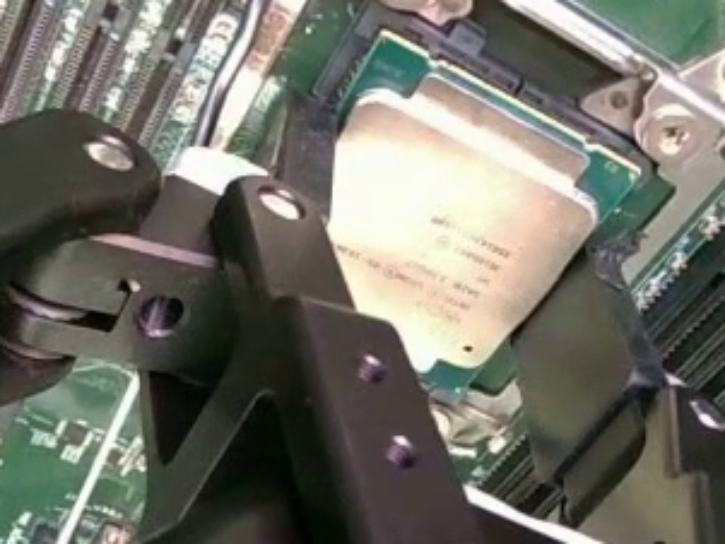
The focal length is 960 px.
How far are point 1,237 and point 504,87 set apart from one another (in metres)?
0.082

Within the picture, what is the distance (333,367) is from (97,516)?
0.468 feet

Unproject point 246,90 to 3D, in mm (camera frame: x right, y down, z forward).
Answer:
(-18, -28, 146)

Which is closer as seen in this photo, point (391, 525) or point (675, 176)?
point (391, 525)

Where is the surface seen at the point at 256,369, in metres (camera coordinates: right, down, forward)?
(-0.010, 0.009, 0.089)

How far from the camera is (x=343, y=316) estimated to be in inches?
3.47

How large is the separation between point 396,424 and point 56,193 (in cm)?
4.1

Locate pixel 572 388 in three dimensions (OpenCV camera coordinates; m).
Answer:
(0.030, 0.017, 0.136)

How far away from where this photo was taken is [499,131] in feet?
0.470

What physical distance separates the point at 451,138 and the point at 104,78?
53 mm

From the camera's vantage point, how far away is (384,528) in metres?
0.068

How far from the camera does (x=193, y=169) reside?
0.122 m

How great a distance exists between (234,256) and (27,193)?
0.023 metres

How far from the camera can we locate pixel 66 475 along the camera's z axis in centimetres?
19.8

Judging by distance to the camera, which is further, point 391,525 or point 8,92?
point 8,92

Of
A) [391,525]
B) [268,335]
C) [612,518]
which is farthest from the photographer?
[612,518]

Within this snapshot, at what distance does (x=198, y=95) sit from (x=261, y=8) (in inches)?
0.67

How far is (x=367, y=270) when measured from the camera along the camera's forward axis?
0.152 m

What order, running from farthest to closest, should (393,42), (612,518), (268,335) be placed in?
(393,42), (612,518), (268,335)

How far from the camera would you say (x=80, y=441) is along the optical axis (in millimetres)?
193

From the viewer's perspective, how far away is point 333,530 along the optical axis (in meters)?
0.069

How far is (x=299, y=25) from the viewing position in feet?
0.459
